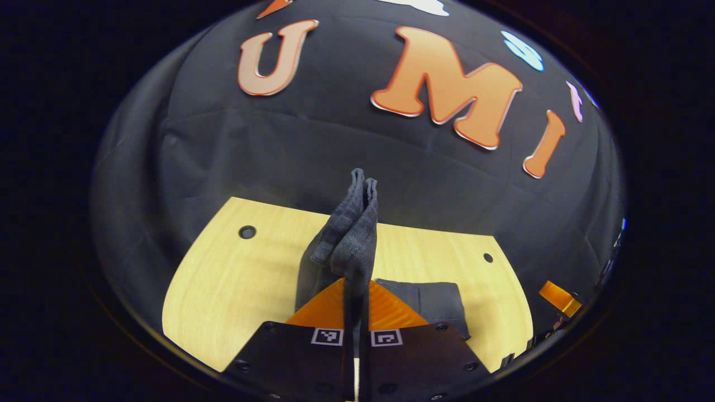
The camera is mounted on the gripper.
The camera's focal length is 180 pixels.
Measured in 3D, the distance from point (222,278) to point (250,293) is 0.093 meters.
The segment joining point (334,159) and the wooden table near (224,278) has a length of 0.481 meters.
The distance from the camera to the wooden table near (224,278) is 0.328 meters.
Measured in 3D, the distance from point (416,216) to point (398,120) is 0.349 meters.
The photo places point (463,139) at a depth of 0.367 meters.
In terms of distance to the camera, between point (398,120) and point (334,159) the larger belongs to point (334,159).
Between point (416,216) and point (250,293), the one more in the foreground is point (250,293).
